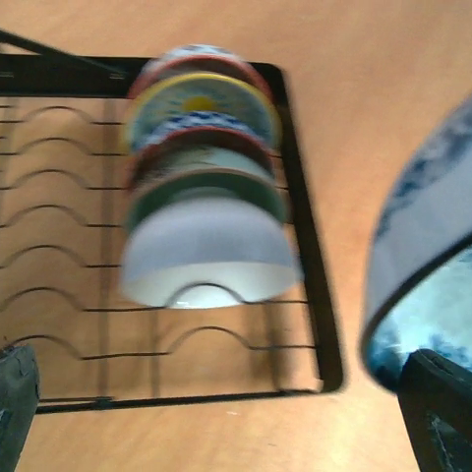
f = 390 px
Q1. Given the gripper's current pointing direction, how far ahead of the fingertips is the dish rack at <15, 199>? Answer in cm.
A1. 24.5

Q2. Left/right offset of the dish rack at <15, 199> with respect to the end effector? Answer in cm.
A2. left: 18.1

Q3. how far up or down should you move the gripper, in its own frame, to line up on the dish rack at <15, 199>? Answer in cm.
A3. down: 4.9

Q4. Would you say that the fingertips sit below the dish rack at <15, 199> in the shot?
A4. yes

